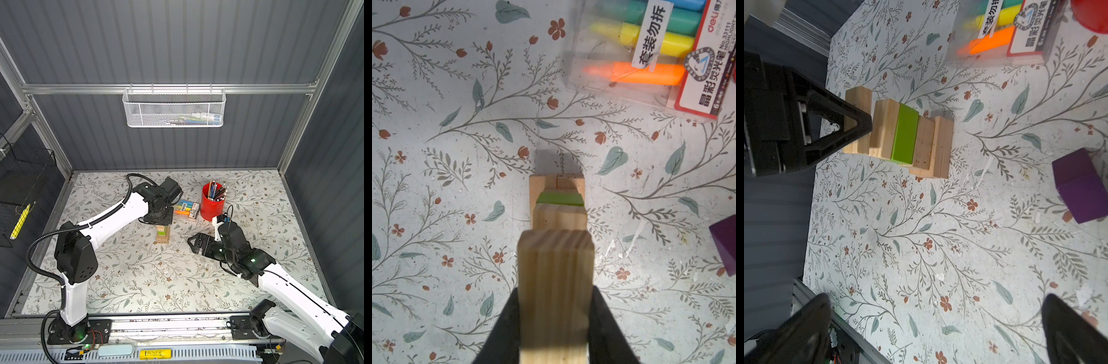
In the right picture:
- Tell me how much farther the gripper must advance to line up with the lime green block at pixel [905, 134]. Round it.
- 18 cm
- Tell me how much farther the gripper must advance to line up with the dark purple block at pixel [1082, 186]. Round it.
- 8 cm
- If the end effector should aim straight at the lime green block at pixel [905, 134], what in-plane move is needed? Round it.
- Left by 3 cm and up by 3 cm
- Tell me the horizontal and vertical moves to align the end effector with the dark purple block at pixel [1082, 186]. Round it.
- Right by 12 cm and up by 1 cm
